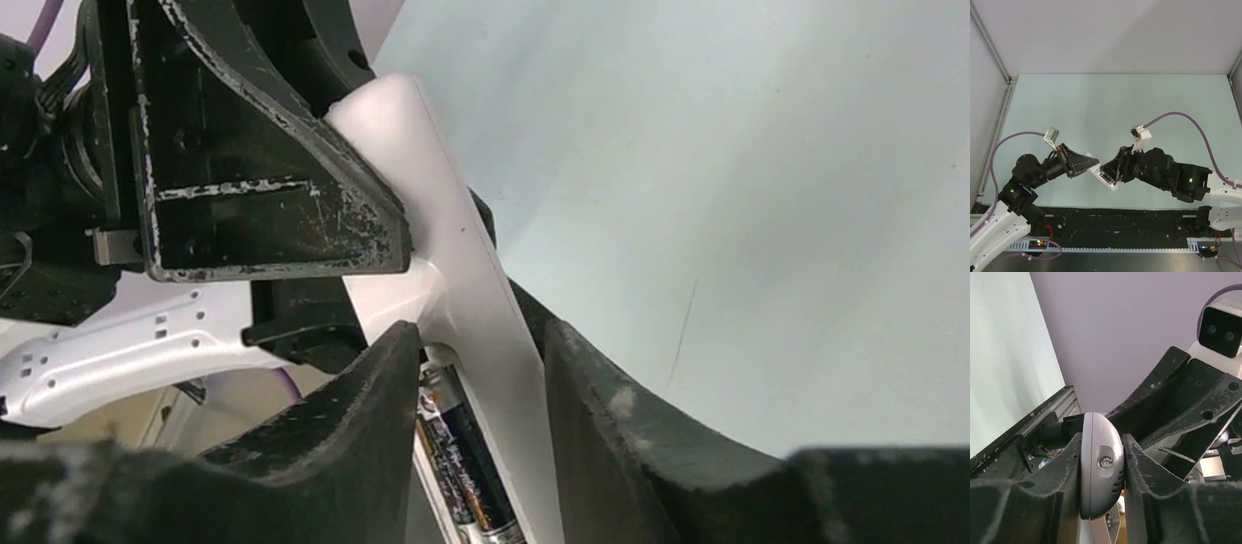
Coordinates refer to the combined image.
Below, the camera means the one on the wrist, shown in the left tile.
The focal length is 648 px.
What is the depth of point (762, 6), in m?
0.396
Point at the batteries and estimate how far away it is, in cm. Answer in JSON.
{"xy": [466, 478], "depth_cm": 15.2}
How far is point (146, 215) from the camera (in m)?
0.173
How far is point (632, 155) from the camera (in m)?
0.436
